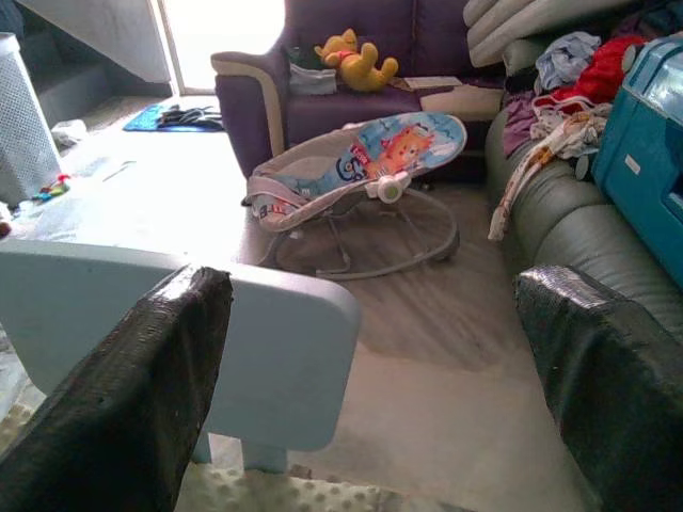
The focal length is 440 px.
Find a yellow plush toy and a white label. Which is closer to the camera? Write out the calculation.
Yellow plush toy: pixel (339, 53), depth: about 156.3 cm
White label: pixel (634, 165), depth: about 71.5 cm
Compare the depths: 71.5 < 156.3
Answer: white label
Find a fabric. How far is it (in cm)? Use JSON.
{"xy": [560, 64], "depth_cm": 108.0}
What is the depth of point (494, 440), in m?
0.896
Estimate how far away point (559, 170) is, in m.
0.920
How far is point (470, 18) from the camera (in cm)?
152.9
